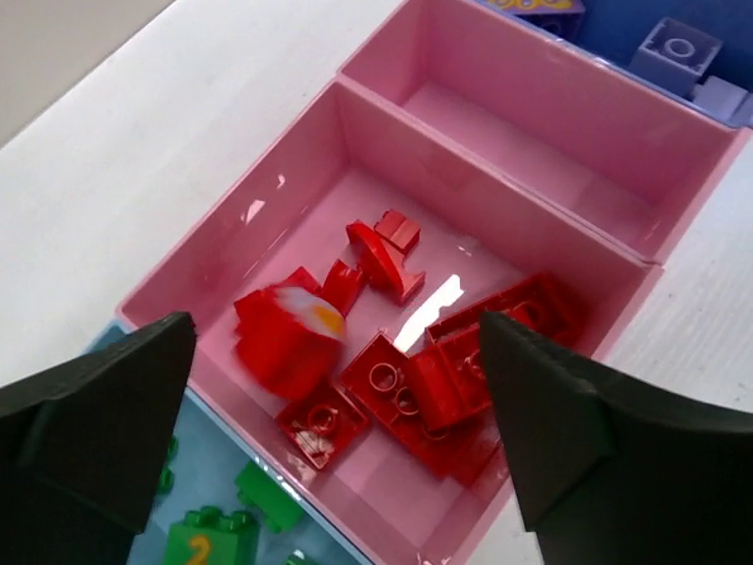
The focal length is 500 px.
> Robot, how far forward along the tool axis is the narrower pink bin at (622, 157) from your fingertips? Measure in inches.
Something like 5 in.
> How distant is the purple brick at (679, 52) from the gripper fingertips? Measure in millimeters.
About 244 mm straight-line.
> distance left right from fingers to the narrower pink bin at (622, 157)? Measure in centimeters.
It's 15 cm to the right.
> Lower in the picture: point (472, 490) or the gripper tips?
In the picture, point (472, 490) appears lower than the gripper tips.
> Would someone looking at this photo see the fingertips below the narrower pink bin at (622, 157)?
Yes.
